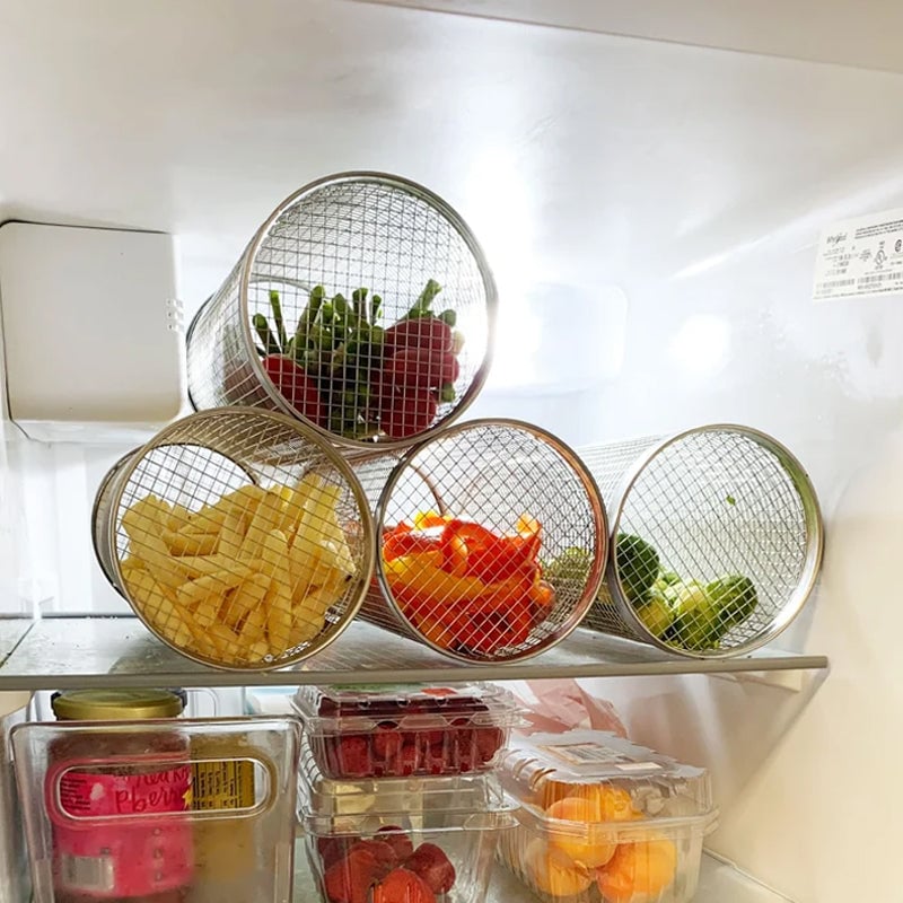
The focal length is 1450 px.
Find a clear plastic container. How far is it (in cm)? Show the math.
Position in the image: (406, 728)
Endpoints: (305, 730), (519, 721)
Size in pixels = √((519 - 305)² + (730 - 721)²) = 214 px
Physical size ≈ 10.4 cm
Depth = focal length × physical size / size in pixels = 1450 × 10.4 / 214 = 70.5 cm
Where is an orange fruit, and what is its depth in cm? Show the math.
Position in the image: (590, 823)
Endpoints: (567, 855), (619, 788)
Size in pixels = √((619 - 567)² + (855 - 788)²) = 85 px
Physical size ≈ 4.2 cm
Depth = focal length × physical size / size in pixels = 1450 × 4.2 / 85 = 71.6 cm
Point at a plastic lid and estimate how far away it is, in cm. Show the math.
Position in the image: (403, 706)
Endpoints: (295, 708), (516, 703)
Size in pixels = √((516 - 295)² + (708 - 703)²) = 221 px
Physical size ≈ 10.8 cm
Depth = focal length × physical size / size in pixels = 1450 × 10.8 / 221 = 70.9 cm
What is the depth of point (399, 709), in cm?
70.4
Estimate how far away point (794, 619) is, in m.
0.71
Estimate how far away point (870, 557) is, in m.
0.69
